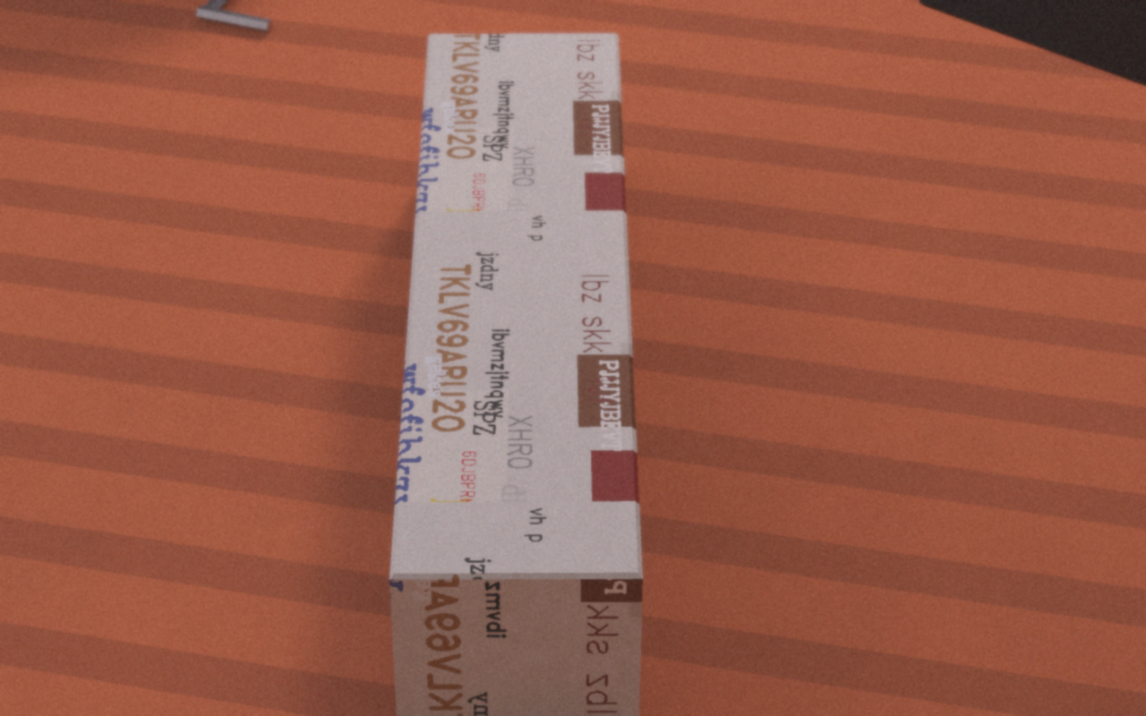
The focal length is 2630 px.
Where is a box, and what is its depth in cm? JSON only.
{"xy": [518, 391], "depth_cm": 50.9}
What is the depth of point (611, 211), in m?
0.559
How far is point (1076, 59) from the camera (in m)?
0.522
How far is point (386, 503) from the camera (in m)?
0.540
